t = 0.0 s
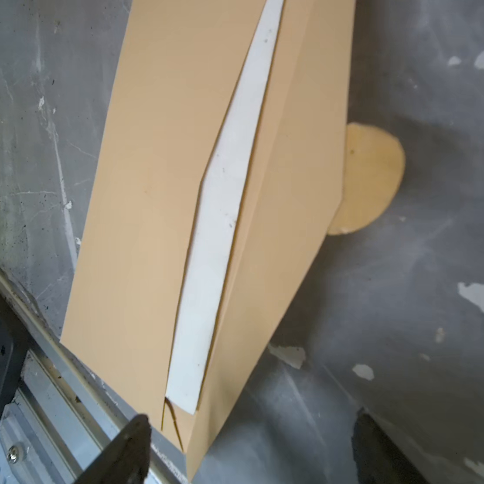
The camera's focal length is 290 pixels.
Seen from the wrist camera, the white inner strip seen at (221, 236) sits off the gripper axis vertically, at 41mm up.
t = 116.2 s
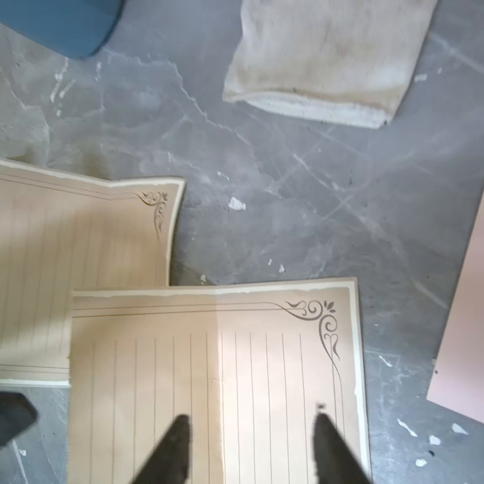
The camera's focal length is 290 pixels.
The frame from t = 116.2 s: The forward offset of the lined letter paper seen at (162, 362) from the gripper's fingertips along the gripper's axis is 116mm.
